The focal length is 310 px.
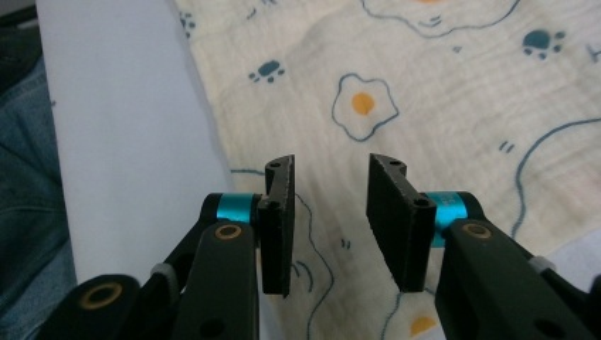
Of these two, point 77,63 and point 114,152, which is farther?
point 77,63

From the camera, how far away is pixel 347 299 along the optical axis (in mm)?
103

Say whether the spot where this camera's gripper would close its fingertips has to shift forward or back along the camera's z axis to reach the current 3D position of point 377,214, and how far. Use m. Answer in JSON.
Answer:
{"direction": "back", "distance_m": 0.024}

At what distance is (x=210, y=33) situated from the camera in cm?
15.9

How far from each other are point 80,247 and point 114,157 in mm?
39

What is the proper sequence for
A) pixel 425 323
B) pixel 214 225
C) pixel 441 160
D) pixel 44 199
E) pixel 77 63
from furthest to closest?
1. pixel 44 199
2. pixel 77 63
3. pixel 441 160
4. pixel 425 323
5. pixel 214 225

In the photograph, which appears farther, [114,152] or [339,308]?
[114,152]

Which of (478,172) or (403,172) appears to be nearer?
(403,172)

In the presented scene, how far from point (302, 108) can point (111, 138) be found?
0.292ft

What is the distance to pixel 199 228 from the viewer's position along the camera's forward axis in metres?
0.076

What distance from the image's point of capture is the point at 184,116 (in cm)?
14.0

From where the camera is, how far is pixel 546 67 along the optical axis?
0.128 meters

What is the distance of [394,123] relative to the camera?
0.126 metres

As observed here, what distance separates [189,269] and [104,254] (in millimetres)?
73

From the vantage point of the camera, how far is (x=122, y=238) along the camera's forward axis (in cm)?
12.1

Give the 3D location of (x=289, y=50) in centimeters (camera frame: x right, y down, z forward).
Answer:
(-0.5, -5.7, 14.7)

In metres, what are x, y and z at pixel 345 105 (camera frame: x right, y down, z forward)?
(0.019, -0.027, 0.132)

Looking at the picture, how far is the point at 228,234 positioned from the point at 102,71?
0.459ft

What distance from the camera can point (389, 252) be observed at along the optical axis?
81 millimetres

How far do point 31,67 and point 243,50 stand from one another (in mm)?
216

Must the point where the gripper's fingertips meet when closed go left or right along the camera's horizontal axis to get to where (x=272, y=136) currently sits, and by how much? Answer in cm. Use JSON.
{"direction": "left", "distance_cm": 2.0}

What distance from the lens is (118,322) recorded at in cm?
4.8

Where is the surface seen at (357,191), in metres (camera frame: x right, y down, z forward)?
(0.022, 0.008, 0.117)

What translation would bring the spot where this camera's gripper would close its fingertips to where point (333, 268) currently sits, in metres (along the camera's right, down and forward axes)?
(0.003, 0.028, -0.005)

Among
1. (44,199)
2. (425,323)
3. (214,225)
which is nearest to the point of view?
(214,225)

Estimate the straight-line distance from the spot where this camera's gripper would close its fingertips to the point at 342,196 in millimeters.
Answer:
9

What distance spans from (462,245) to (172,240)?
0.329 ft
